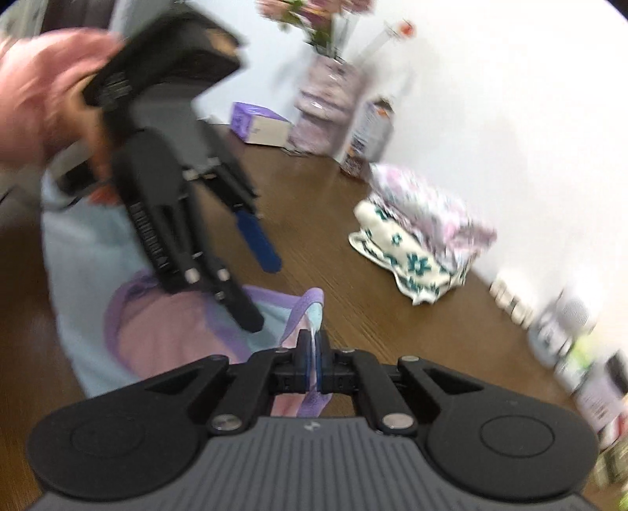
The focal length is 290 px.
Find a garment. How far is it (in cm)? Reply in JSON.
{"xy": [382, 242], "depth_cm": 37.4}
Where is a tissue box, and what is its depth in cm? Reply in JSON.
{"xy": [256, 125], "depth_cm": 56.4}
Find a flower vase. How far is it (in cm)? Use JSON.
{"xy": [330, 91], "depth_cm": 57.4}
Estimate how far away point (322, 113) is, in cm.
60.7
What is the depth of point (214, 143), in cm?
20.4
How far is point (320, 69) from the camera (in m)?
0.554
